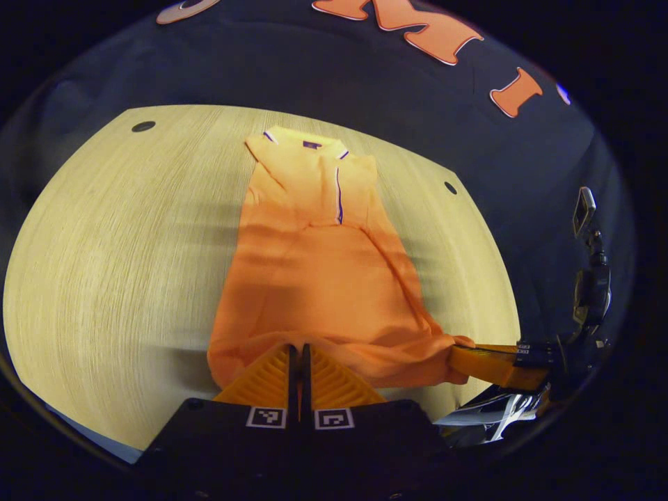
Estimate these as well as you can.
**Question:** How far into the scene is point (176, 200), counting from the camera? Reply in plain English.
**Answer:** 23.7 cm, roughly.

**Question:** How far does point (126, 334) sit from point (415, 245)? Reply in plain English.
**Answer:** ~42.7 cm

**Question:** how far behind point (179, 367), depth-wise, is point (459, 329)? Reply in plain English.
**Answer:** Estimated 15.9 cm.

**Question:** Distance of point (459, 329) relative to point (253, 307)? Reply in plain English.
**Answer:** About 31.7 cm, straight-line.

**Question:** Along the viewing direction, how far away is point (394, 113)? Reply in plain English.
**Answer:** Approximately 48.4 cm.

